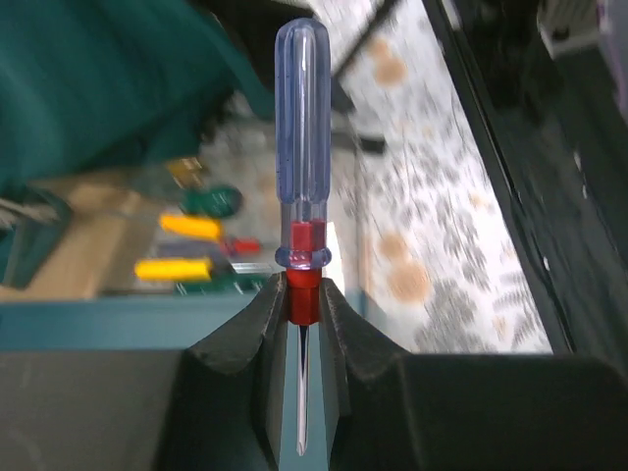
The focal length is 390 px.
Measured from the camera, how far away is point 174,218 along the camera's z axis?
371 millimetres

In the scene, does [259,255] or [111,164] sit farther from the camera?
[111,164]

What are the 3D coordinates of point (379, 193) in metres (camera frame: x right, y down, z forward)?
(0.082, -0.051, 0.431)

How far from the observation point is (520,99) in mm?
414

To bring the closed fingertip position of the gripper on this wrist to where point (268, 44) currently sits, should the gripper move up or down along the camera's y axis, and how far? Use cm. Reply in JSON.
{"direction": "up", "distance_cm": 16.8}

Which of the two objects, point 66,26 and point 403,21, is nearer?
point 66,26

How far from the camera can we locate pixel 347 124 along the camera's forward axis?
46.6 cm

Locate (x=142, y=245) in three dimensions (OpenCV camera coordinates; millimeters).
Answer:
(-207, 8, 485)

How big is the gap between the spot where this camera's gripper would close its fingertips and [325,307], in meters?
0.039

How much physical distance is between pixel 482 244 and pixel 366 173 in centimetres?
14.7

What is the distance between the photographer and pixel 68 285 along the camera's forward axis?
50.8cm

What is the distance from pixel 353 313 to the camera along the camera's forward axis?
0.103 m

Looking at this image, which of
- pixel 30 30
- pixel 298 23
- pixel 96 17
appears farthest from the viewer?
pixel 96 17

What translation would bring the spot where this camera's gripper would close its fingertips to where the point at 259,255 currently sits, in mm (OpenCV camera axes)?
(-41, -3, 203)

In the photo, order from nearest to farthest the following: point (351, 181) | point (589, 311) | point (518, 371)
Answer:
point (518, 371) → point (589, 311) → point (351, 181)

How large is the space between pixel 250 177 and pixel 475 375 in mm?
468

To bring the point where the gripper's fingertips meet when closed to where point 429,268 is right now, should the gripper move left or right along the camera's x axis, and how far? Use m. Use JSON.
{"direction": "right", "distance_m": 0.128}

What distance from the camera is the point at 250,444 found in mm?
66

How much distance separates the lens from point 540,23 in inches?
16.96

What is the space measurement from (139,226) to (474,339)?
15.63 inches

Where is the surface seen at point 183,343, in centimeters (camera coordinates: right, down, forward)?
(-8.7, 7.4, 27.0)

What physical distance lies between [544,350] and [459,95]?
11.15 inches

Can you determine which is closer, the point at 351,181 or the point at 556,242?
the point at 556,242

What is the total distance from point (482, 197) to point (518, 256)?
2.74 inches

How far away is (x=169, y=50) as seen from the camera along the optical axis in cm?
38.8

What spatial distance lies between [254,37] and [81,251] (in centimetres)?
39.0

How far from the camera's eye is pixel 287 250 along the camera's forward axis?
0.131m
